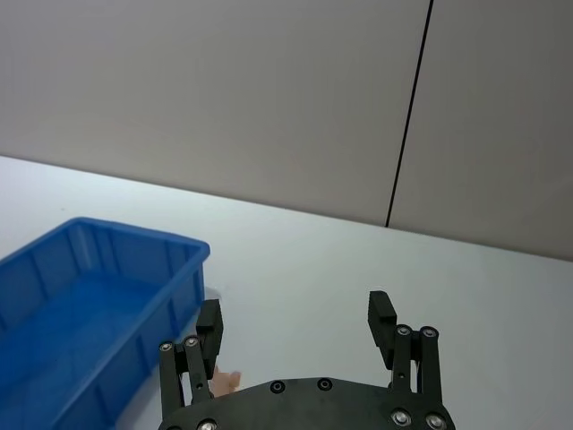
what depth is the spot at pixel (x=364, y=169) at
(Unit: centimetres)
Around 54.6 cm.
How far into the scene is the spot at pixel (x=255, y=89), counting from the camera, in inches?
Somewhere near 21.2 in.
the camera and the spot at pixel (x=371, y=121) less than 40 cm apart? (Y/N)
N
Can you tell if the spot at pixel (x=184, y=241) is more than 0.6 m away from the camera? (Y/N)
N
